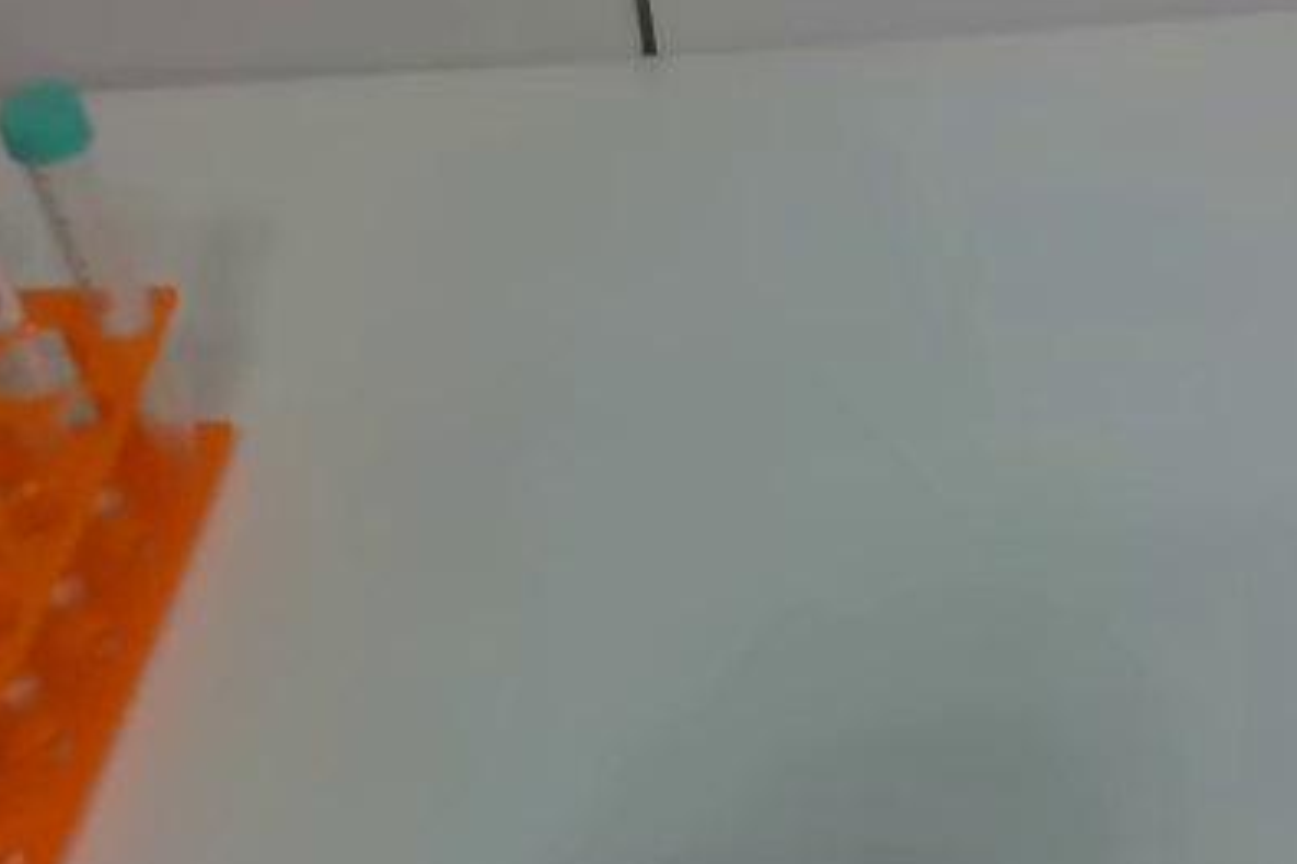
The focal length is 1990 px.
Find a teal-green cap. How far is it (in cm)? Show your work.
Pixel: (44, 123)
Edges: (31, 85), (57, 163)
Span in pixels = sqrt((57 - 31)^2 + (163 - 85)^2) = 82 px
Real span: about 1.9 cm
Distance from the camera = focal length * real span / span in pixels = 1990 * 1.9 / 82 = 46.1 cm
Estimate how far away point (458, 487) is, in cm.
54.9
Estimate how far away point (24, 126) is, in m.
0.468
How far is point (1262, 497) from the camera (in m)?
0.527
